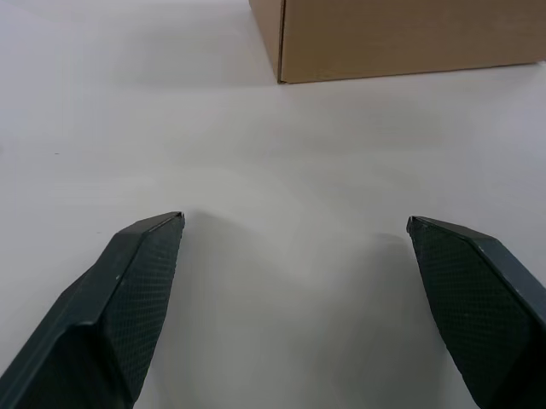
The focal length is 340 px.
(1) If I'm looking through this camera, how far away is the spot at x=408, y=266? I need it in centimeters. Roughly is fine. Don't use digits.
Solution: Ten centimetres
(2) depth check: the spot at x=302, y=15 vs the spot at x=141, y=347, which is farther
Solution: The spot at x=302, y=15
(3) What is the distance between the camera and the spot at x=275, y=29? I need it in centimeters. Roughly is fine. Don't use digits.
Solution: Thirteen centimetres
